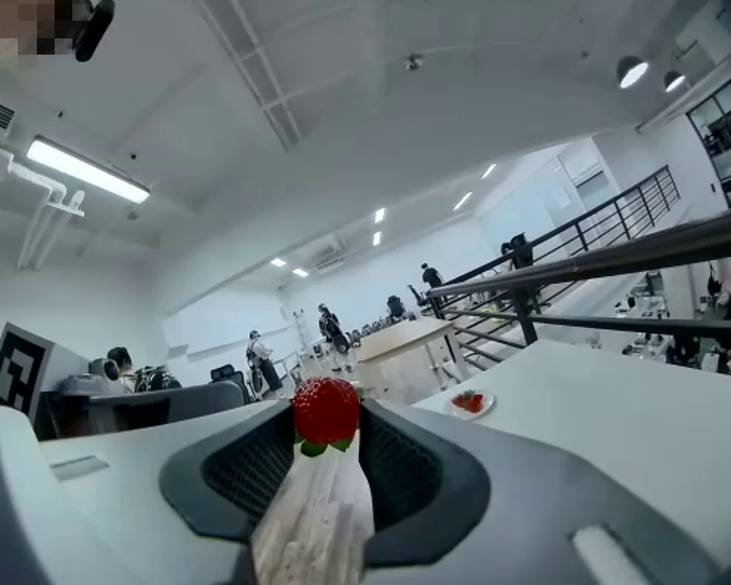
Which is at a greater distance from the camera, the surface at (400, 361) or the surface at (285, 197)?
surface at (400, 361)
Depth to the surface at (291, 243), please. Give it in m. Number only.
2.55
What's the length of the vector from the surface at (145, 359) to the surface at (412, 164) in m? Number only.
4.27
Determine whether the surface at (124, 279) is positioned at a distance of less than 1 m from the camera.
No
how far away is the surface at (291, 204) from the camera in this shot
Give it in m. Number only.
2.54
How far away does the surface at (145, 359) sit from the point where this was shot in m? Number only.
1.99
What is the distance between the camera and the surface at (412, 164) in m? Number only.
2.57
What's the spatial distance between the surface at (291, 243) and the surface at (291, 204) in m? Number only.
0.49
